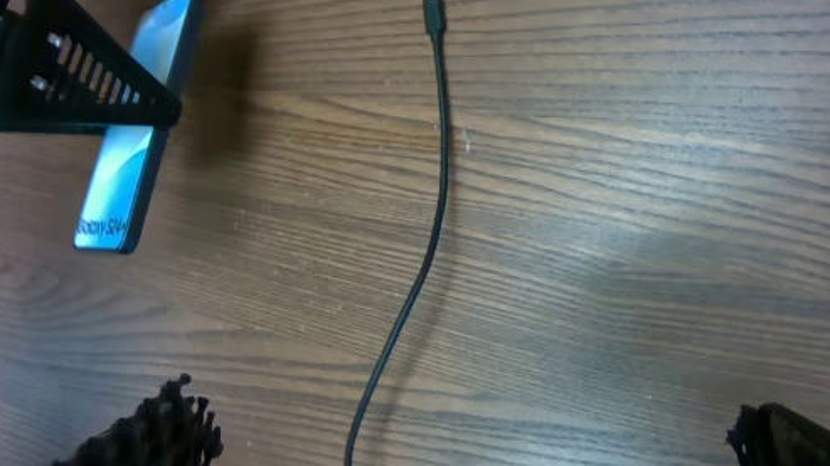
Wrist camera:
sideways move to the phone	Left 18.5 centimeters
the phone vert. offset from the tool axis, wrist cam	Up 3.8 centimeters
